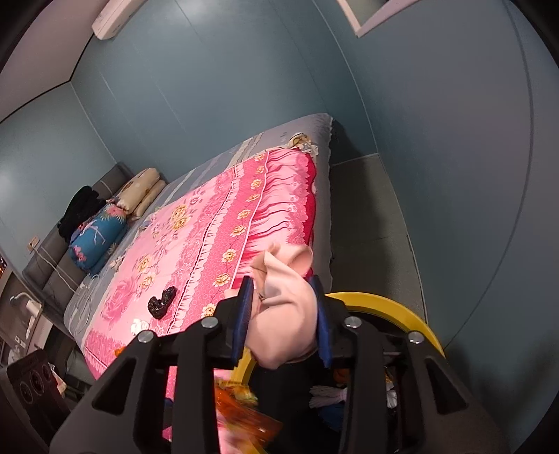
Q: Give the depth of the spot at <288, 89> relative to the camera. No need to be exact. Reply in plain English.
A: The camera is separated from the spot at <288, 89> by 1.3 meters.
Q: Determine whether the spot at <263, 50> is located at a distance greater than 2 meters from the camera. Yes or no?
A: No
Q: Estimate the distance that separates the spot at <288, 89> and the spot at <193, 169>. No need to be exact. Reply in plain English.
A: The spot at <193, 169> lies at a distance from the spot at <288, 89> of about 1.2 meters.
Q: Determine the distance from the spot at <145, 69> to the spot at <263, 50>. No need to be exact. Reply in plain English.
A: Measured point to point, the spot at <145, 69> and the spot at <263, 50> are 1.1 meters apart.
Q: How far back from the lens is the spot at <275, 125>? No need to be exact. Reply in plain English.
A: By my estimate, the spot at <275, 125> is 1.6 meters from the camera.
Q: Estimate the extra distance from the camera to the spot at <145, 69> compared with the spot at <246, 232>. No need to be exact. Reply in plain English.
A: The additional distance from the camera to the spot at <145, 69>, beyond the spot at <246, 232>, is 0.6 meters.
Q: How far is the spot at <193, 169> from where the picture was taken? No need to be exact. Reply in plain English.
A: The spot at <193, 169> sits 2.0 meters from the camera.
